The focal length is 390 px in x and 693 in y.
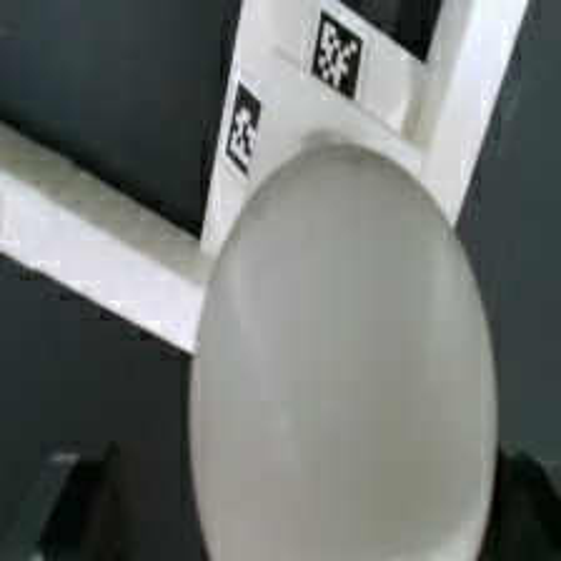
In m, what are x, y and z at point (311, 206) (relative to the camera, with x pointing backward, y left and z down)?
(-0.082, -0.006, -0.008)

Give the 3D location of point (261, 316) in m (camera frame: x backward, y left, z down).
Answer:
(-0.079, 0.005, 0.005)

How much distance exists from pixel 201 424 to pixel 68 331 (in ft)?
0.537

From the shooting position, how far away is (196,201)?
201 millimetres

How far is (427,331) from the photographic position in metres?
0.079

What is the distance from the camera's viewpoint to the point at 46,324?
8.40 inches

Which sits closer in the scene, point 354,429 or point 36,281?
point 354,429

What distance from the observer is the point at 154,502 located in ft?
0.798

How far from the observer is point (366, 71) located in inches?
6.86

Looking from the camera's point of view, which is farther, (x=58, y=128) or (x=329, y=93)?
(x=58, y=128)

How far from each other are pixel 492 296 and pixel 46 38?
0.237 m

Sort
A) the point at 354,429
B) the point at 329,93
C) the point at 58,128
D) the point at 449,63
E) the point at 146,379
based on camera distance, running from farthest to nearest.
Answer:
the point at 146,379 → the point at 58,128 → the point at 449,63 → the point at 329,93 → the point at 354,429

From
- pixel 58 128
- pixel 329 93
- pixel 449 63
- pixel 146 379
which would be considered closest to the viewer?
pixel 329 93

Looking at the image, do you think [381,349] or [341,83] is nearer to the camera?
[381,349]

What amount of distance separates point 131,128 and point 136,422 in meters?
0.096

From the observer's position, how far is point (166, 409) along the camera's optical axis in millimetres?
228

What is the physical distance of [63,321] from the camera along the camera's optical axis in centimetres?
21.3

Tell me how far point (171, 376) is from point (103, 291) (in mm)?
56

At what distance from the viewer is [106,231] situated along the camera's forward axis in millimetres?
174

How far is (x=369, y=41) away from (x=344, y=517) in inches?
5.23

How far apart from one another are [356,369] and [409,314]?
12mm

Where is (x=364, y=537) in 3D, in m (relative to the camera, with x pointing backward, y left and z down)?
(-0.076, -0.015, 0.028)

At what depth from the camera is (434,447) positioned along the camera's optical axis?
78 mm
